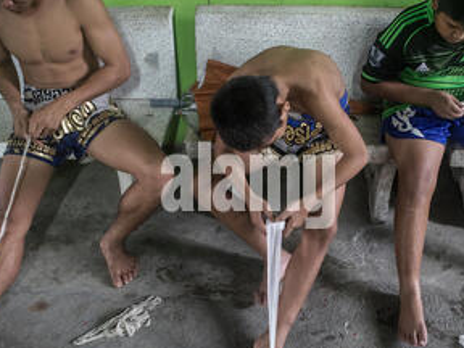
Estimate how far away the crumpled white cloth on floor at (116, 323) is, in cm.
210.4
